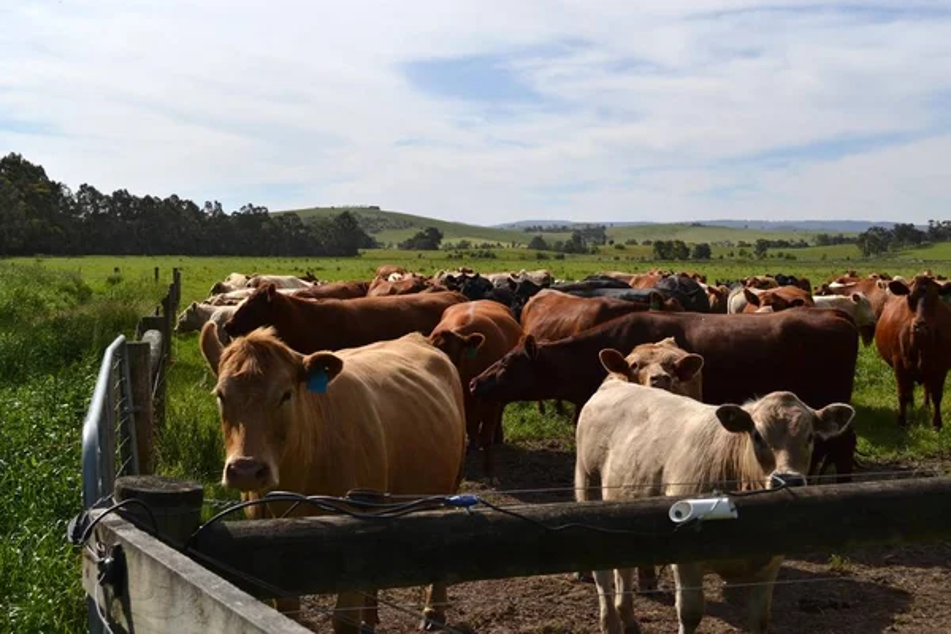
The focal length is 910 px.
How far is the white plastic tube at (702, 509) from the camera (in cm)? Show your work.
Endpoints: (668, 513), (735, 506)
Physical span ≈ 22.0 cm
Apparent span = √((735 − 668)² + (513 − 506)²) = 67 px
Depth = focal length × physical span / apparent span = 910 × 22.0 / 67 = 298.8 cm
